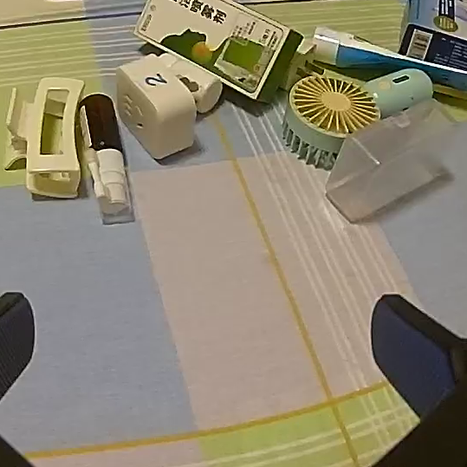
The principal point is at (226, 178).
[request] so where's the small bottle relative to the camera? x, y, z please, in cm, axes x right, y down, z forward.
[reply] -6.1, 0.2, 39.5
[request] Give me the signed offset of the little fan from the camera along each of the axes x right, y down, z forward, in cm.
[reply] 8.0, -2.1, 41.6
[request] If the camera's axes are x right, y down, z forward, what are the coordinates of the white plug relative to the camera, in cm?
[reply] -2.7, -2.4, 39.1
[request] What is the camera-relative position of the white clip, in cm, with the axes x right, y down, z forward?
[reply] -9.5, -0.7, 39.6
